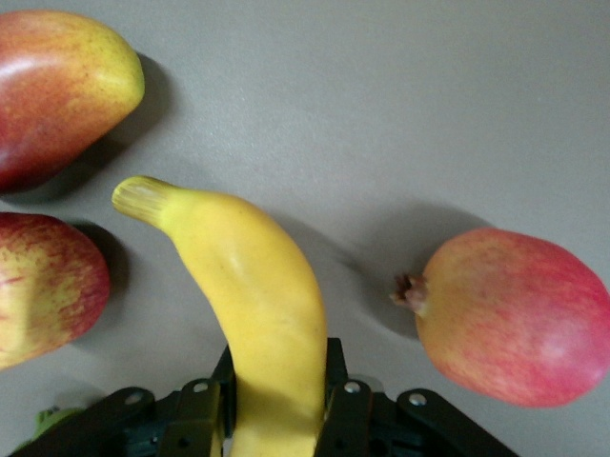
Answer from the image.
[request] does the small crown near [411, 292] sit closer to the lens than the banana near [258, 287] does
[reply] No.
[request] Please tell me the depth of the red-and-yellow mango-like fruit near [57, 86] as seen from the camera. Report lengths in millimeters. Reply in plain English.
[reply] The camera is 152 millimetres from the red-and-yellow mango-like fruit near [57, 86].
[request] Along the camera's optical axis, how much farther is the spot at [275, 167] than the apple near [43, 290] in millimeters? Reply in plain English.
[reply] 44 millimetres more distance.
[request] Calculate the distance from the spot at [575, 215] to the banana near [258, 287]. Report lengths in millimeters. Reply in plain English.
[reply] roughly 176 millimetres
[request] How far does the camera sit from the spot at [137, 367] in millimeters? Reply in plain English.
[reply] Somewhere near 212 millimetres.
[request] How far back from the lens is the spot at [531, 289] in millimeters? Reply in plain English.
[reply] It's 133 millimetres away.
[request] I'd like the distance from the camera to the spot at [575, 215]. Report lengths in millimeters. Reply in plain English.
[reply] 194 millimetres or so.
